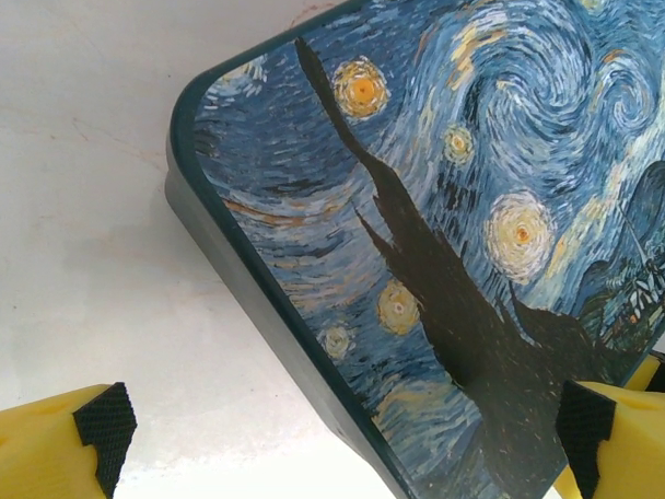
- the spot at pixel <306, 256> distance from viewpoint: 0.090 m
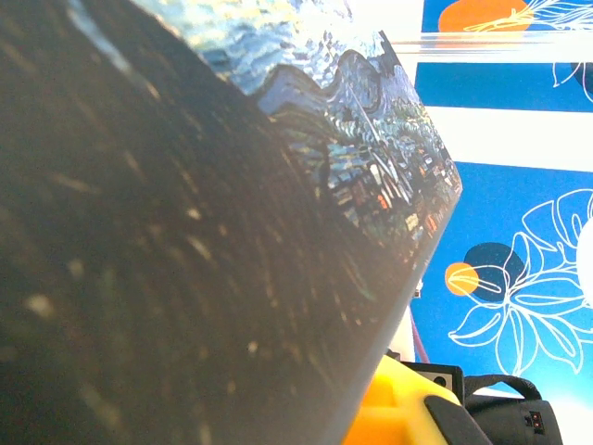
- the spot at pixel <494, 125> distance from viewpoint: 0.719 m
